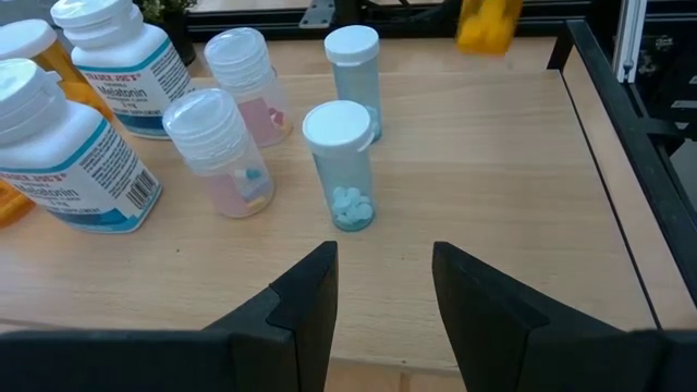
Question: Where does the pale blue-grey bottle at (x=352, y=43) sit laterally compared with the fingertips?
Answer: 0.4 inches left

Question: How far in front of the end effector tip, along its axis, is the orange bottle at (x=15, y=205)?
Answer: 3.6 inches

Question: How far forward of the tool tip is the pale blue-grey bottle at (x=352, y=43), along the tool axis?
Answer: 3.3 inches

Question: Distance, please: fingertips to the white bottle at (x=126, y=60).
Answer: 7.0 inches

Question: What vertical correction in the tool frame aligns the tool tip with the pale blue-grey bottle at (x=352, y=43)?
Answer: 2.7 inches up

Question: L/R offset to the orange bottle at (x=15, y=205) from the tips?
Answer: 8.1 inches left

